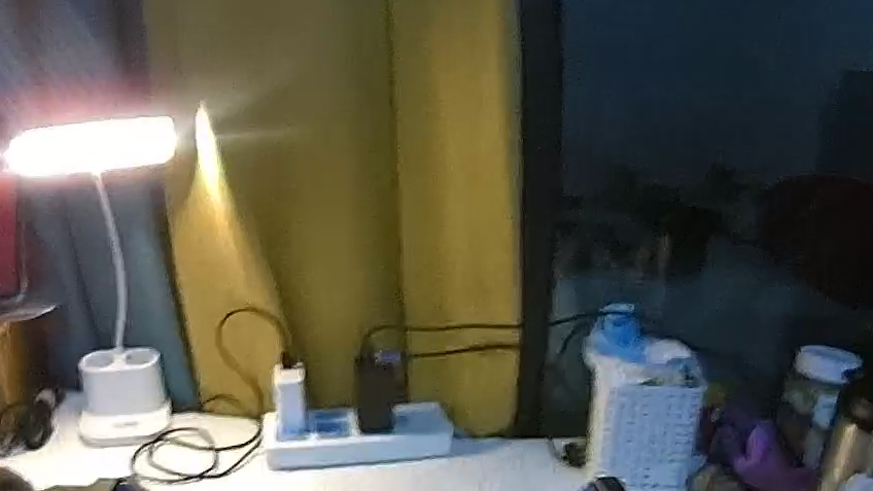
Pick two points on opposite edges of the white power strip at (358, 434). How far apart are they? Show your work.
Physical span ≈ 19.1 cm
Opposite edges: (262, 442), (452, 428)
Span in pixels = √((452 − 262)² + (442 − 428)²) = 191 px
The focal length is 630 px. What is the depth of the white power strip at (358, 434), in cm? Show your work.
Depth = focal length × physical span / span in pixels = 630 × 19.1 / 191 = 63.0 cm
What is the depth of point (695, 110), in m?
0.592
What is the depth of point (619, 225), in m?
0.619
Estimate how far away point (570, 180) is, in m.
0.604
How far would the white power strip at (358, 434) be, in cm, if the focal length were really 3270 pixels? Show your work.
Depth = focal length × physical span / span in pixels = 3270 × 19.1 / 191 = 327.0 cm
